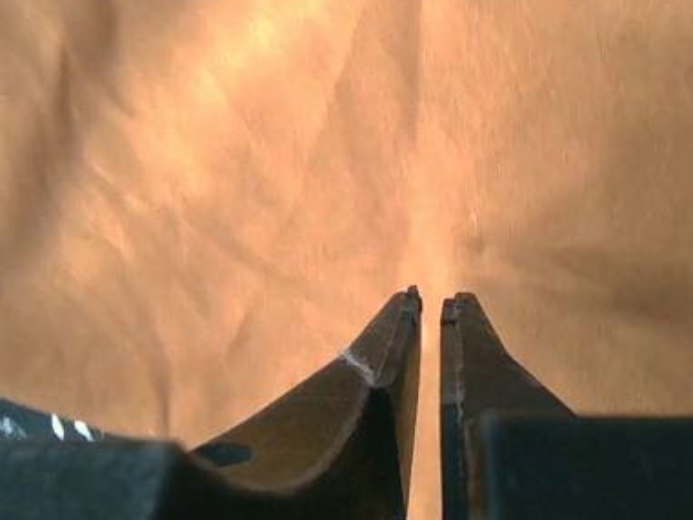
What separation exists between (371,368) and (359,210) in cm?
7.8

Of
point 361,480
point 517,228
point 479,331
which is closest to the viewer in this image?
point 361,480

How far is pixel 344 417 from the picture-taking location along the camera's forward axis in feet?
0.28

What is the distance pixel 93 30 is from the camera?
0.19 metres

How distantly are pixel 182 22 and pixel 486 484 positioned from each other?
162mm

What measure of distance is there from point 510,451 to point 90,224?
213 mm

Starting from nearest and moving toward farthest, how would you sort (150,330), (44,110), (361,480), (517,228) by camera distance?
(361,480), (517,228), (44,110), (150,330)

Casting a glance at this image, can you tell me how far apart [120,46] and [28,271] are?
98 mm

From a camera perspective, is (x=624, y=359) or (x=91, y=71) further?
(x=91, y=71)

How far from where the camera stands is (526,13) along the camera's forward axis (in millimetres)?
133

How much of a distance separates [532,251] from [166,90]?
0.307 ft

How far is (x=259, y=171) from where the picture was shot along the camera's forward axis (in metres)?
0.19

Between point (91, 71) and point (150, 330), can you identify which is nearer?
point (91, 71)

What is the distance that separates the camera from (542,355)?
0.17 m

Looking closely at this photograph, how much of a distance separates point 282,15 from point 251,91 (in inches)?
0.82

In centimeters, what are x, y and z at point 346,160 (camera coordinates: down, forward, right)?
(-2.2, 17.2, 0.1)

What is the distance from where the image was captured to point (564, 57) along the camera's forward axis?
13.3cm

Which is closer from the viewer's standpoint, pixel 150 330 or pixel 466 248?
pixel 466 248

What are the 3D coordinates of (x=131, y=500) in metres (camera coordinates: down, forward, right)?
(0.010, 0.034, -0.008)

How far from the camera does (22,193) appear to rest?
9.50 inches

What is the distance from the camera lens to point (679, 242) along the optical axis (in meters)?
0.14

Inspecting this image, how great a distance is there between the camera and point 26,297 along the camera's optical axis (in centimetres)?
26.8

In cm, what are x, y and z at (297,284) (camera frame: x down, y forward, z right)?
(0.6, 19.9, -1.1)
